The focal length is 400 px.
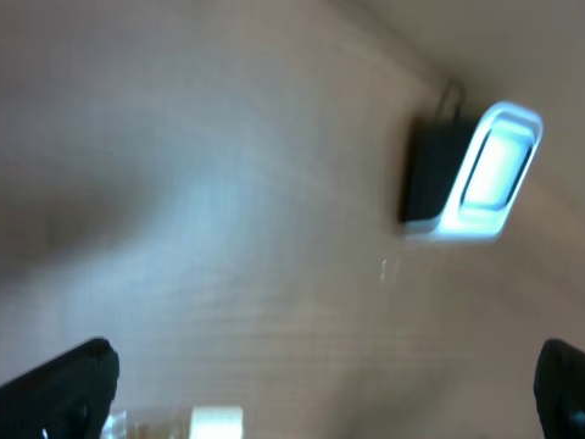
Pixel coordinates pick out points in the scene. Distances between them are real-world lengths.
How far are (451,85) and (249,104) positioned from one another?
0.232m

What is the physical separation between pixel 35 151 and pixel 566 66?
0.409 meters

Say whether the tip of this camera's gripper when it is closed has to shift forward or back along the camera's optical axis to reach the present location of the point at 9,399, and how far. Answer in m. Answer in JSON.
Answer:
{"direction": "back", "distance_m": 0.026}

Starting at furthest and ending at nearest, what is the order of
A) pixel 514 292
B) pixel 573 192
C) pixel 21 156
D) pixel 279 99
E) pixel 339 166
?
pixel 573 192
pixel 514 292
pixel 339 166
pixel 279 99
pixel 21 156

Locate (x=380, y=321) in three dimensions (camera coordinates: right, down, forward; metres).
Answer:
(0.090, 0.103, 0.396)

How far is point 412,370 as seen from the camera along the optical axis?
0.425m

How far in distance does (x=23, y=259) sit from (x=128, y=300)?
0.067 metres

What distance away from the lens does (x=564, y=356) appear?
0.245 ft

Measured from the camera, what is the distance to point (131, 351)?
0.286m

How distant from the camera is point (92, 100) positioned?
259 mm

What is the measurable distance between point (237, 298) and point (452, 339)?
279 millimetres

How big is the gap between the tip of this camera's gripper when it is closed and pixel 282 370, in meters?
0.270

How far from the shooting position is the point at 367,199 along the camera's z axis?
14.65 inches

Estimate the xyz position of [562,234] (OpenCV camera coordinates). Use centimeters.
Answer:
(39.2, 2.2, 54.5)

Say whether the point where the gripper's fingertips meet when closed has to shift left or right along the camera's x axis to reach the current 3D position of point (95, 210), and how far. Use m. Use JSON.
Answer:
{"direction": "left", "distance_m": 0.133}

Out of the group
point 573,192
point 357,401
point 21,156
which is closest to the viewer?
point 21,156

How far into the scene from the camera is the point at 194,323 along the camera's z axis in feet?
1.003

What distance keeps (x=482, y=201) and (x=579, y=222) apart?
339mm

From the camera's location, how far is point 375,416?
40.6cm

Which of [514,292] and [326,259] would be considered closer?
[326,259]

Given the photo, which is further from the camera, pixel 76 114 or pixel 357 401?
pixel 357 401

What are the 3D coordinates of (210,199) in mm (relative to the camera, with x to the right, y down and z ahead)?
(-61, -15, 302)

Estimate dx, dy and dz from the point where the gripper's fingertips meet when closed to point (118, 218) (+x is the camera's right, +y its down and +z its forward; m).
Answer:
(-0.122, -0.034, 0.179)

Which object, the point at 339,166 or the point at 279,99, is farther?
the point at 339,166

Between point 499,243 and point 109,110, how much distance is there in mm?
444

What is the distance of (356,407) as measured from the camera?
392 mm

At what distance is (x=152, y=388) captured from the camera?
0.296m
